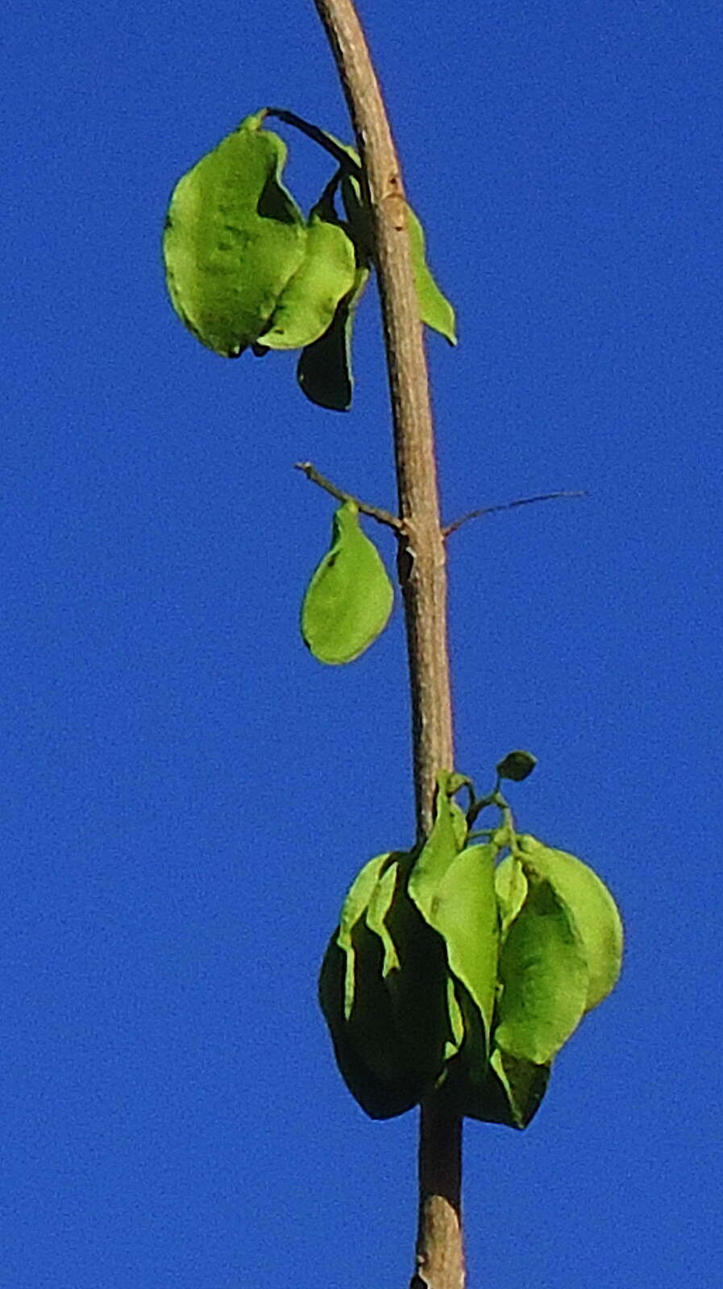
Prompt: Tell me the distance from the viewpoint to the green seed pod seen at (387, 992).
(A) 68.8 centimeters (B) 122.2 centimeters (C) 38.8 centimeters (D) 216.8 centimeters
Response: (A)

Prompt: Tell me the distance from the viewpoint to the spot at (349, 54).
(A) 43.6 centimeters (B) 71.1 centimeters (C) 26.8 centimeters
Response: (B)

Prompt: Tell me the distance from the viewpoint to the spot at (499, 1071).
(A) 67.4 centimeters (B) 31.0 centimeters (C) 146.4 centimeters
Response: (A)

